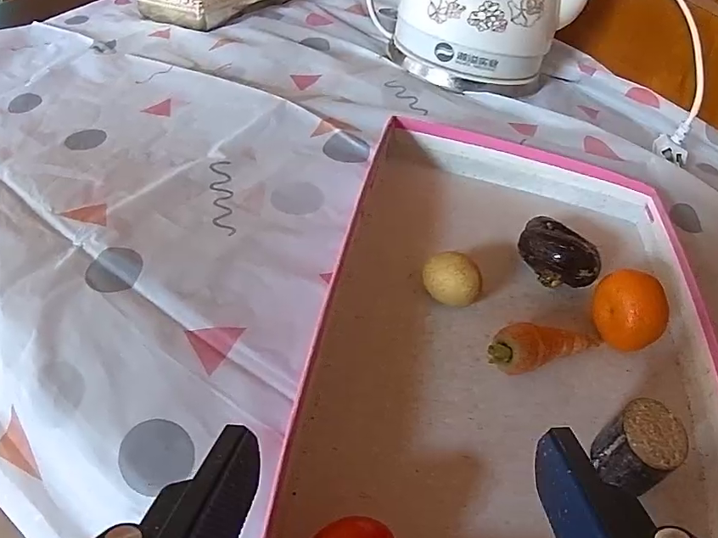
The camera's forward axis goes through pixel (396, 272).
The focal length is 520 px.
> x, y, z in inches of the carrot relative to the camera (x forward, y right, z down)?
(8.5, 2.4, 0.9)
